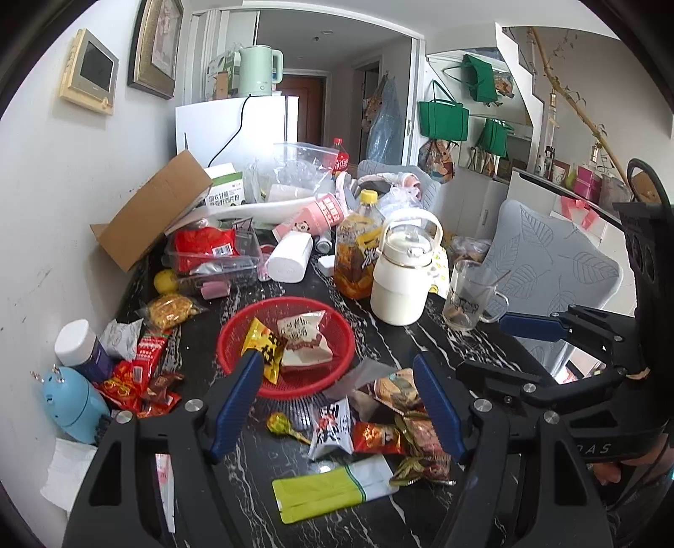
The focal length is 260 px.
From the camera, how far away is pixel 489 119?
1.702 metres

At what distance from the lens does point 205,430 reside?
64 mm

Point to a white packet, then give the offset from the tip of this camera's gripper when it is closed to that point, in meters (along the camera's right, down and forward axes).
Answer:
(301,339), offset (-0.044, 0.036, 0.199)

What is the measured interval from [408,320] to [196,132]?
3.235ft

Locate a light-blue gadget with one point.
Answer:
(76, 405)

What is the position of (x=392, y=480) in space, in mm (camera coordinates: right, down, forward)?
(57, 194, 199)

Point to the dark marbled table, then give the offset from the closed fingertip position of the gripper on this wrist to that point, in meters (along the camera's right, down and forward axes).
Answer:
(392, 333), offset (0.096, 0.046, 0.294)

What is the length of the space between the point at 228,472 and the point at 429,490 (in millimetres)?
226

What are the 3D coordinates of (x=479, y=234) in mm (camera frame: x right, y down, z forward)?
(1219, -432, 1923)

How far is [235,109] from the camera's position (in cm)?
77.0

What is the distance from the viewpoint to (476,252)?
5.802ft

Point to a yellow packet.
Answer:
(263, 348)

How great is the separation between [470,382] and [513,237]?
2.296 feet

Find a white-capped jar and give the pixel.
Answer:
[82, 350]

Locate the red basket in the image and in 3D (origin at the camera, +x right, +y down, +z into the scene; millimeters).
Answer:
[236, 333], at (-141, 68, 346)

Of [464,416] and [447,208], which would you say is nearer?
[464,416]

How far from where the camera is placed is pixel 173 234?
452mm

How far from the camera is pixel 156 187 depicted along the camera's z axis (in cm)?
33.9

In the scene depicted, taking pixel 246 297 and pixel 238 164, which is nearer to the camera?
pixel 246 297

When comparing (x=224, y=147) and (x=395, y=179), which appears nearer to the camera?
(x=395, y=179)

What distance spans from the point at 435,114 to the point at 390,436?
2.067 metres

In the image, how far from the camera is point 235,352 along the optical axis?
326 millimetres

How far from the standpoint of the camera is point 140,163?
0.566 meters
